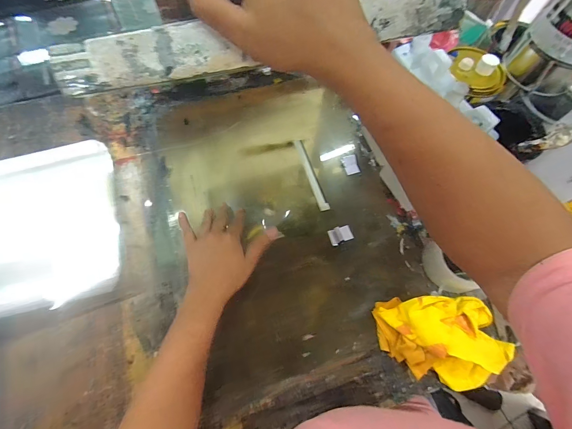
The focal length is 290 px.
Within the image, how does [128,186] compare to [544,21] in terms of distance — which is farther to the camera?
[128,186]

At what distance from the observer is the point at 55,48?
20.7 centimetres

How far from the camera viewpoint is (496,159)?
22.4 cm

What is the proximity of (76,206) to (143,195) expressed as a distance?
0.109 m

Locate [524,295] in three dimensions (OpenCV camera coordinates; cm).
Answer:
(17.9, 6.1, 21.4)

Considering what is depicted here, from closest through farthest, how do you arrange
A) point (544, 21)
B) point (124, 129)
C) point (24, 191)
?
point (544, 21) < point (24, 191) < point (124, 129)

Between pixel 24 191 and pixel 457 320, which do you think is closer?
pixel 457 320

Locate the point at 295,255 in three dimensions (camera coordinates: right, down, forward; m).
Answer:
(0.018, 0.083, 0.580)

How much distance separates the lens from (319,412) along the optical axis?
16.08 inches

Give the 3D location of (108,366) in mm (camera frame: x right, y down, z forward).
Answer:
(-261, 223, 420)

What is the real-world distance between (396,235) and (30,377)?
608 mm

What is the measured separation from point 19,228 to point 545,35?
0.853 metres

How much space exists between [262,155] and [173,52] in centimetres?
35.3

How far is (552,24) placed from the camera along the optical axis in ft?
1.266

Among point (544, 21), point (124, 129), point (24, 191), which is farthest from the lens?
point (124, 129)

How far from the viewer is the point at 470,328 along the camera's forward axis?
0.426 meters

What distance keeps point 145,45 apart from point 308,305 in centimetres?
49.3

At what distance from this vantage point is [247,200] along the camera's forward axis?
548mm

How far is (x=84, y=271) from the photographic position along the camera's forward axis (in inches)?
18.62

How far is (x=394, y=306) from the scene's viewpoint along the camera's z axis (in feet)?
1.481

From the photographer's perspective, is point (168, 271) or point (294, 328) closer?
point (168, 271)

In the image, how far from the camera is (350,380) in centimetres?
42.7

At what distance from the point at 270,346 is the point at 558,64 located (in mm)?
650
